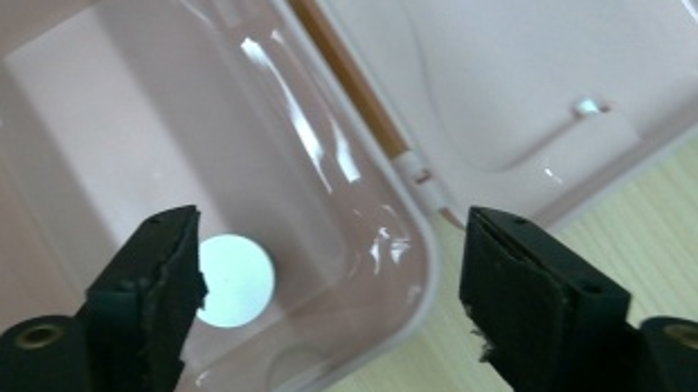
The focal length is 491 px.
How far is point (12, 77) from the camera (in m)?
0.27
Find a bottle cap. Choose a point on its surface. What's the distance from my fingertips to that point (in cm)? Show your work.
Where the fingertips would meet: pixel (328, 237), depth ≈ 11.2 cm
Bottle cap: pixel (235, 280), depth ≈ 20.9 cm
Forward = object depth - fingertip depth = 20.9 - 11.2 = 9.7 cm
Right of the fingertips ≈ -3.2 cm
Down from the fingertips ≈ 2.4 cm
Total distance = √(forward² + right² + down²) = √(9.7² + (-3.2)² + 2.4²) = 10.5 cm
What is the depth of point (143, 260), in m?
0.08
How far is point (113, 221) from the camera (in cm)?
26.6
